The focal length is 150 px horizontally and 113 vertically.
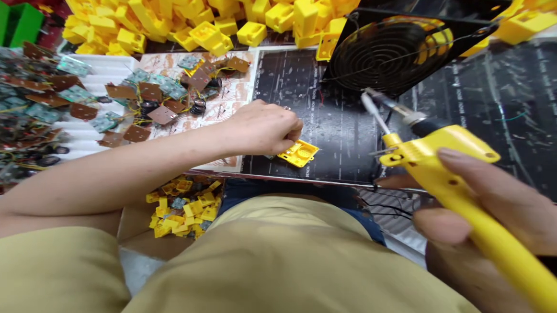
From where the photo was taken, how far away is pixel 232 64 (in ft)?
0.84

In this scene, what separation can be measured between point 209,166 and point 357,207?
1.202ft

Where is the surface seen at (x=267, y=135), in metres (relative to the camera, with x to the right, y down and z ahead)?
(-0.011, -0.027, 0.145)

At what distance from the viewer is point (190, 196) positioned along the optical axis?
0.48 meters

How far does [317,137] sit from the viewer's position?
251mm

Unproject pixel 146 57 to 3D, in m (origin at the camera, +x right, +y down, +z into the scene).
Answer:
(-0.295, -0.294, 0.292)

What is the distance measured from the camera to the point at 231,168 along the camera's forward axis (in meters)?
0.24

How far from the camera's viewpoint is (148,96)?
9.07 inches

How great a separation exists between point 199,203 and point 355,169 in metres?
0.43

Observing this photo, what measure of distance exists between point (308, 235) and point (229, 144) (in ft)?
0.54

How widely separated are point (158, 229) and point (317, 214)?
0.57 meters

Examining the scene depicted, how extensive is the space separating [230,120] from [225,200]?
0.36 metres

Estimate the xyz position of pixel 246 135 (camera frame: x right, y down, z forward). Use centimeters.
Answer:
(-2.9, -2.6, 13.6)

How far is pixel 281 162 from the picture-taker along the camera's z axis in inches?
9.57

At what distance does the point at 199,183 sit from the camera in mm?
520

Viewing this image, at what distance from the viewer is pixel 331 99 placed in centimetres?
26.5

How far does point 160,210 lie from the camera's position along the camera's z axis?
48.3 centimetres
